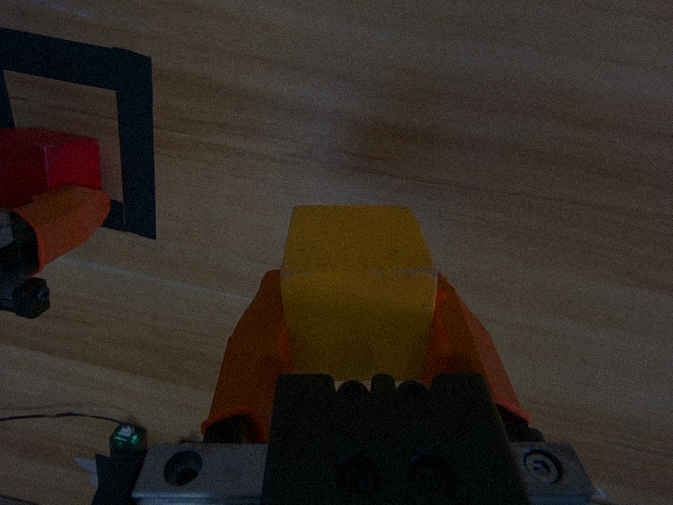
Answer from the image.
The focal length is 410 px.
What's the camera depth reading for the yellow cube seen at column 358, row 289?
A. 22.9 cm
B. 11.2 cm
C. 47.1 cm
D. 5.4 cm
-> B.
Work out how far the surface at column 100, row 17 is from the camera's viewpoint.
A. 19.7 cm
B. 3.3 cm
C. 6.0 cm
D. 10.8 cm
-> A.
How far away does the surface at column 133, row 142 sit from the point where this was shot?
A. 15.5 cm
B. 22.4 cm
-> B.
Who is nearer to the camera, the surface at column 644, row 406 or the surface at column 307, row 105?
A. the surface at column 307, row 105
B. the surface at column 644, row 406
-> A.
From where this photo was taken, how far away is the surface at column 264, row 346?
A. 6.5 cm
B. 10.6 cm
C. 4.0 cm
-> B.
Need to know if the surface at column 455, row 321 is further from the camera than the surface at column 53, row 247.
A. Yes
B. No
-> B.
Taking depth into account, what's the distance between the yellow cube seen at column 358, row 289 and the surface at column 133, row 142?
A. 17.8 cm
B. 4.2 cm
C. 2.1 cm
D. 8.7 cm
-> A.
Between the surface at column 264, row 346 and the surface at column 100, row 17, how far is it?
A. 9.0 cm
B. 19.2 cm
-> B.
